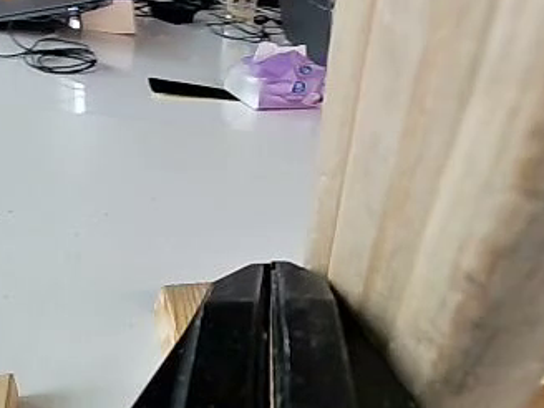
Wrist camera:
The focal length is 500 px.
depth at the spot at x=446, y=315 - 0.07 m.
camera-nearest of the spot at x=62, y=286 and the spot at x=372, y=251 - The spot at x=372, y=251.
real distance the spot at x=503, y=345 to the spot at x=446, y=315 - 0.01 m.
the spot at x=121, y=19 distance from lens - 0.95 m.
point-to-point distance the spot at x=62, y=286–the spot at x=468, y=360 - 0.30 m.
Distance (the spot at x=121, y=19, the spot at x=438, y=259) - 1.00 m.
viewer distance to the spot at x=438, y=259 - 0.07 m.
